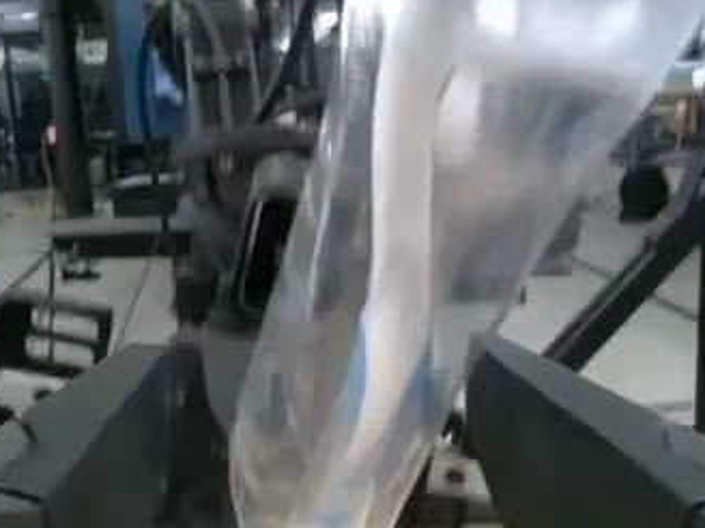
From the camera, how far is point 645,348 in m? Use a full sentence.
Point 645,348 lies at roughly 3.122m from the camera.
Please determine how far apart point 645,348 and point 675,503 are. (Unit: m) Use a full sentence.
The 3D distance between point 645,348 and point 675,503 comes to 3.291m.
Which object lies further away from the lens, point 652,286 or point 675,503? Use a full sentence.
Between point 652,286 and point 675,503, the object deeper in the scene is point 652,286.
